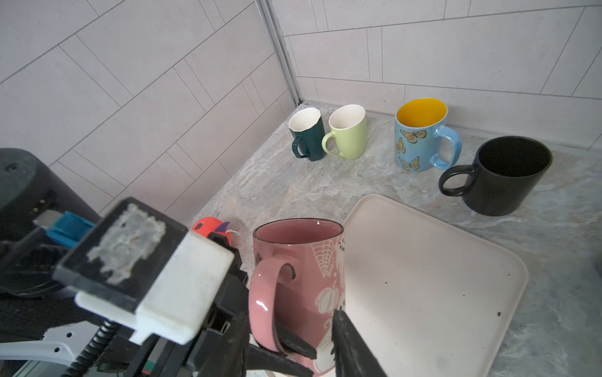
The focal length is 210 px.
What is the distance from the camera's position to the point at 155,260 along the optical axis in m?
0.074

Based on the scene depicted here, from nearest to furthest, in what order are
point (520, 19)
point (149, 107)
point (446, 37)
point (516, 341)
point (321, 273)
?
point (321, 273), point (516, 341), point (520, 19), point (446, 37), point (149, 107)

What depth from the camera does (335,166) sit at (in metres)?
0.561

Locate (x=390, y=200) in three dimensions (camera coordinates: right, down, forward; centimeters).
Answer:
(20.8, -0.5, 43.9)

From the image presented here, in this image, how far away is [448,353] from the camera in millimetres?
293

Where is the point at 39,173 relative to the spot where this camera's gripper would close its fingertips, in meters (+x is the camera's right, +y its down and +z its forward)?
(-0.131, -0.066, 0.017)

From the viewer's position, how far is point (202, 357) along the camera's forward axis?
120 mm

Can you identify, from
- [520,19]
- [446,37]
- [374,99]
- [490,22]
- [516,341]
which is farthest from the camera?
[374,99]

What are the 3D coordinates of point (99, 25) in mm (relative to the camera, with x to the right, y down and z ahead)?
(-398, -352, 444)

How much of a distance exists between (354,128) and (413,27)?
8.55 inches

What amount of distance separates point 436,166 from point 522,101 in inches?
7.23

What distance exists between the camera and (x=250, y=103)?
2.373 feet

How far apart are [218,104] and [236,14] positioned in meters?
0.233

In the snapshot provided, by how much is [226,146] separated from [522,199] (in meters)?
0.727

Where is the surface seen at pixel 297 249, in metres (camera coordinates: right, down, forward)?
(0.005, 0.033, 0.160)

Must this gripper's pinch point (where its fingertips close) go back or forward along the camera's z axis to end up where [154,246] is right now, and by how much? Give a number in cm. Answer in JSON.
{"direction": "back", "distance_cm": 1.9}

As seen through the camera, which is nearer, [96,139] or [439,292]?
[439,292]

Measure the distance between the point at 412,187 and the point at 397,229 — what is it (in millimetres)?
102

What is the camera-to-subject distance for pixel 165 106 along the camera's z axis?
1.870ft

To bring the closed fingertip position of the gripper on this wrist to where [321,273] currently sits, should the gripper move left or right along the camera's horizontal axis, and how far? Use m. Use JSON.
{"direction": "right", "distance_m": 0.025}

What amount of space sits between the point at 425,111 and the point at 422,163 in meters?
0.097

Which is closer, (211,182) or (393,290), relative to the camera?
(393,290)

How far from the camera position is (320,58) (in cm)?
64.5

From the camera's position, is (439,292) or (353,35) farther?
(353,35)

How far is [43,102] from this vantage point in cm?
43.0

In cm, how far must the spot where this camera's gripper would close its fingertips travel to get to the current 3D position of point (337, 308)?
9.7

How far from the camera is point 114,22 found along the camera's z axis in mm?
457
